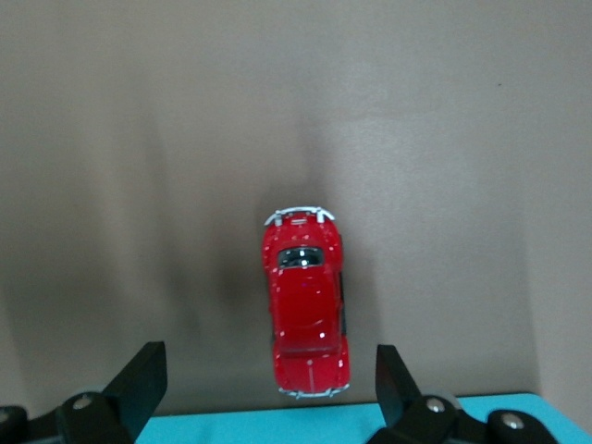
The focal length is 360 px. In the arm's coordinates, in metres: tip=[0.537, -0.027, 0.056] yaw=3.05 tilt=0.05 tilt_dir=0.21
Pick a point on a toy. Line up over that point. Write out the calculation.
Toy: at (306, 305)
Where the gripper would land: (280, 327)
Error right in the image ≈ 0.014 m
Error up in the image ≈ 0.012 m
Image right, in the arm's axes = (cos(yaw), sin(yaw)) = (cos(3.05), sin(3.05)) = (-0.996, 0.091)
Image up, in the arm's axes = (-sin(yaw), cos(yaw)) = (-0.091, -0.996)
Move = error right × image right + error up × image up = 0.014 × (-0.996, 0.091) + 0.012 × (-0.091, -0.996) = (-0.015, -0.011) m
Goal = tip + move = (0.537, -0.027) + (-0.015, -0.011) = (0.522, -0.038) m
Distance to move = √((-0.015)² + (-0.011)²) = 0.019 m
Lined up before moving (within 0.02 m)? 0.019 < 0.02, so yes
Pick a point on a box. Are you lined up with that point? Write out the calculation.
Box: at (351, 427)
Where the gripper would land: (280, 327)
Error right in the image ≈ 0.040 m
Error up in the image ≈ -0.065 m
Image right, in the arm's axes = (cos(yaw), sin(yaw)) = (cos(3.05), sin(3.05)) = (-0.996, 0.091)
Image up, in the arm's axes = (-sin(yaw), cos(yaw)) = (-0.091, -0.996)
Move = error right × image right + error up × image up = 0.040 × (-0.996, 0.091) + (-0.065) × (-0.091, -0.996) = (-0.034, 0.068) m
Goal = tip + move = (0.537, -0.027) + (-0.034, 0.068) = (0.503, 0.041) m
Distance to move = √((-0.034)² + 0.068²) = 0.076 m
Lined up (within 0.02 m)? 0.076 ≥ 0.02, so no
